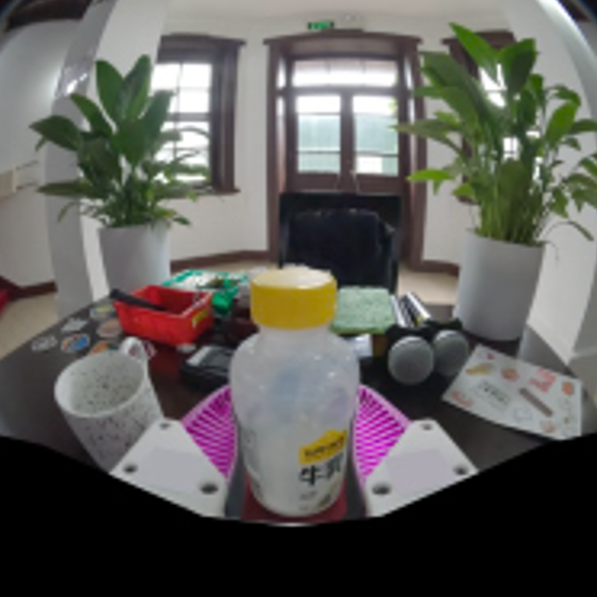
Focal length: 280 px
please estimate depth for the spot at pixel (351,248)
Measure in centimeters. 82.4 centimeters
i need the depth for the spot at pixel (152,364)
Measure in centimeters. 33.1 centimeters
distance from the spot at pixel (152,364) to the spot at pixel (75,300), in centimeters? 121.3 centimeters
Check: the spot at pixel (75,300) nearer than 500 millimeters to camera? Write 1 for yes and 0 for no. 0
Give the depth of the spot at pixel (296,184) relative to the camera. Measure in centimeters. 341.4 centimeters
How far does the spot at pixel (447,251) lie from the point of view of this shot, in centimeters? 295.3 centimeters
